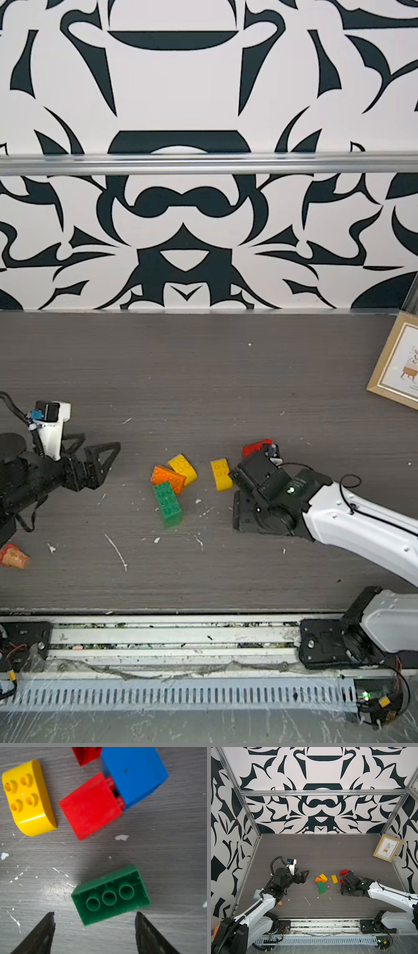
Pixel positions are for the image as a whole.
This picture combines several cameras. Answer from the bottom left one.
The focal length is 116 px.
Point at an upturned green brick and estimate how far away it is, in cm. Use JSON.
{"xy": [110, 895], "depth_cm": 10.9}
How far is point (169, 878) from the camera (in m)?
0.115
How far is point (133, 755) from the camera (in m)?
0.076
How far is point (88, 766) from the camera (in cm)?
11.1
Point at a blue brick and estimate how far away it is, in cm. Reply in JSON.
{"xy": [134, 773], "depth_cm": 7.8}
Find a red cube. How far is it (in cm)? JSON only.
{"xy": [90, 805], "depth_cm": 8.5}
